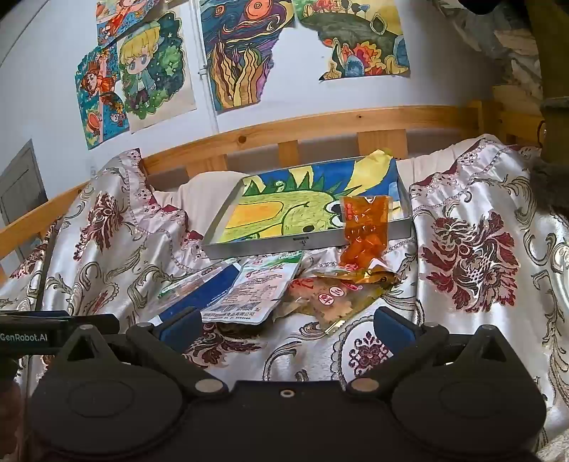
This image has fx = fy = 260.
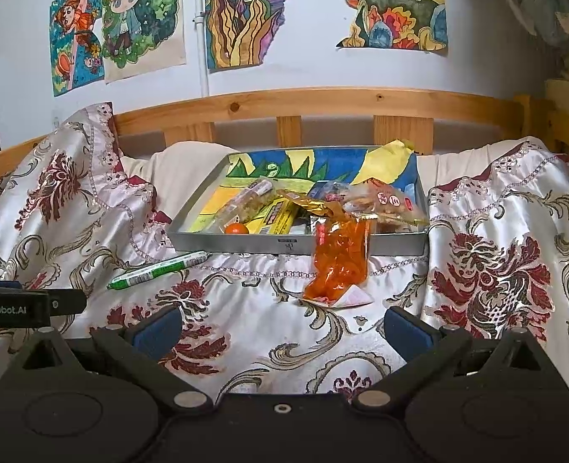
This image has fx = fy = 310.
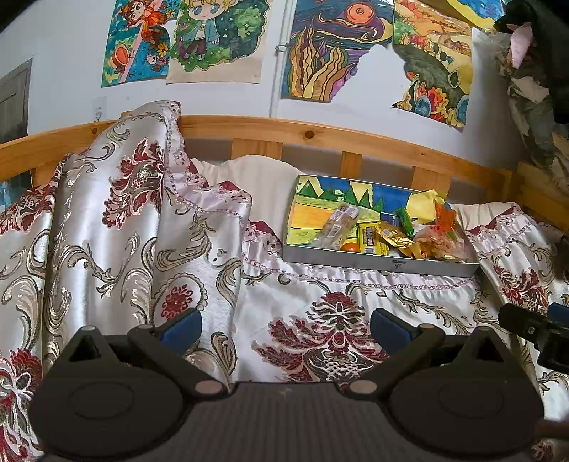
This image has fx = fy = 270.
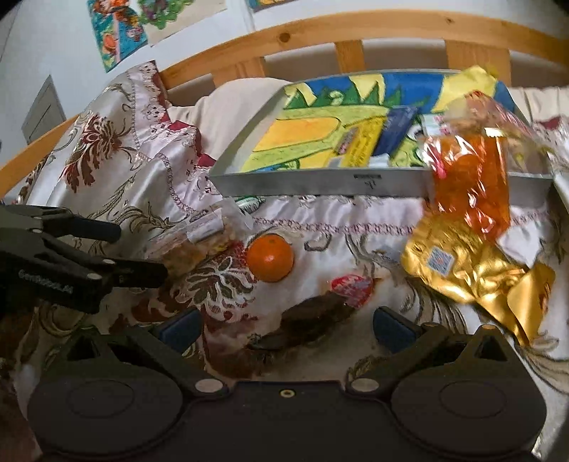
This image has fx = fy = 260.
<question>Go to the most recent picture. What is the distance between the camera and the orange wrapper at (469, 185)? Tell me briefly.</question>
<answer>I'd estimate 0.15 m.</answer>
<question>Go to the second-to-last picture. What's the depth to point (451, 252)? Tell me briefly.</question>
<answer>That's 0.38 m.</answer>
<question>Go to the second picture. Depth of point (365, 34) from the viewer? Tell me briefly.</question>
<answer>It's about 0.53 m away.</answer>
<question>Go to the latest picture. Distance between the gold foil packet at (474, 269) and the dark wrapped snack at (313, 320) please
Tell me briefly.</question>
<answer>I get 0.10 m.</answer>
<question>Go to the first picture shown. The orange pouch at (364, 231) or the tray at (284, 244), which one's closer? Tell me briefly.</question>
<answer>The orange pouch is closest.</answer>
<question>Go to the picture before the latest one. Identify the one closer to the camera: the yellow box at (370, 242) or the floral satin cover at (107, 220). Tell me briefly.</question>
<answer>The floral satin cover is nearer.</answer>
